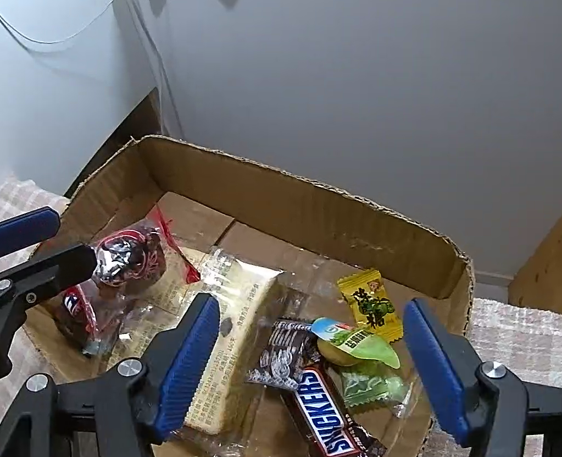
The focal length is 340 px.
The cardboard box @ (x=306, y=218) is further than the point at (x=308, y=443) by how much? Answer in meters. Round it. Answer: Approx. 0.07 meters.
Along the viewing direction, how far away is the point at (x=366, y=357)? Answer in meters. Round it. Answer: Approx. 0.16 meters.
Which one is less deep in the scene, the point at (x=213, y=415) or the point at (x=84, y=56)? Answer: The point at (x=213, y=415).
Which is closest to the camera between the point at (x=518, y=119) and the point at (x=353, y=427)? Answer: The point at (x=353, y=427).
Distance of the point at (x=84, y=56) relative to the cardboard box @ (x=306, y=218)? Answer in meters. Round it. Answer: Approx. 0.55 meters.
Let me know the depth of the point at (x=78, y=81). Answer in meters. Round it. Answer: Approx. 0.49 meters.
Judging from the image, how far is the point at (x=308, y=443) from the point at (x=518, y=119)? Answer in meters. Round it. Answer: Approx. 0.59 meters.
